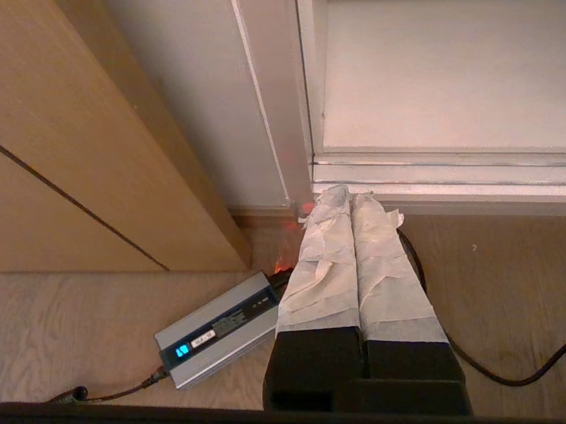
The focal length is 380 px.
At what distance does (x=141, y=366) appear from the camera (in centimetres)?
63.2

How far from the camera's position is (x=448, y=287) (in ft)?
2.140

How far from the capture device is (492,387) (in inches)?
22.77

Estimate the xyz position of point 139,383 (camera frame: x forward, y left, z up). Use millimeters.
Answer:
(620, 227, -273)

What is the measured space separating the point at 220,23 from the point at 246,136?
0.549 feet

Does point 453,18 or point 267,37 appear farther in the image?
point 453,18

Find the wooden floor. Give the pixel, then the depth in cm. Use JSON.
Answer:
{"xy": [550, 277], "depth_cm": 63.9}

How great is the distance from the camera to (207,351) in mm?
586

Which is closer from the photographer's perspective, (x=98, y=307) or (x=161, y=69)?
(x=161, y=69)

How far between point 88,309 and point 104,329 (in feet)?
0.168

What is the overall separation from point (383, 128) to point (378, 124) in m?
0.013

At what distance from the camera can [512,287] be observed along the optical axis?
639 millimetres

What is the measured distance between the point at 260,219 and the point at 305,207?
8.6cm

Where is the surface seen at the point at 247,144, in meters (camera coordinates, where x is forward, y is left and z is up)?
(0.529, 0.048, 0.092)

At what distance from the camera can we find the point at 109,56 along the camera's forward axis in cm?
27.8

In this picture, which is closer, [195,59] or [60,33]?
[60,33]

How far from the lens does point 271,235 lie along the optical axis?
0.718 m

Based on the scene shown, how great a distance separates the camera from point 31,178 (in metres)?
0.409
